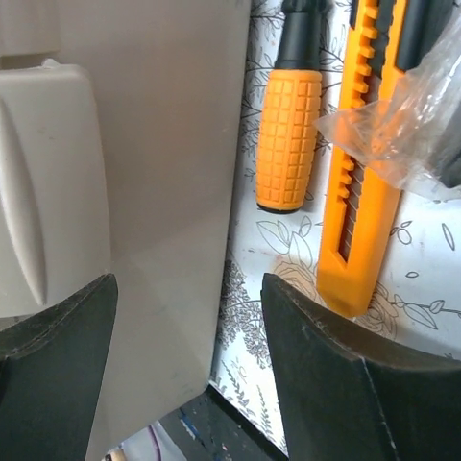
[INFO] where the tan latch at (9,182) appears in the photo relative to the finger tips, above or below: above
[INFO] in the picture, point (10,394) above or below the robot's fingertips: below
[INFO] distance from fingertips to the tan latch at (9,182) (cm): 7.3
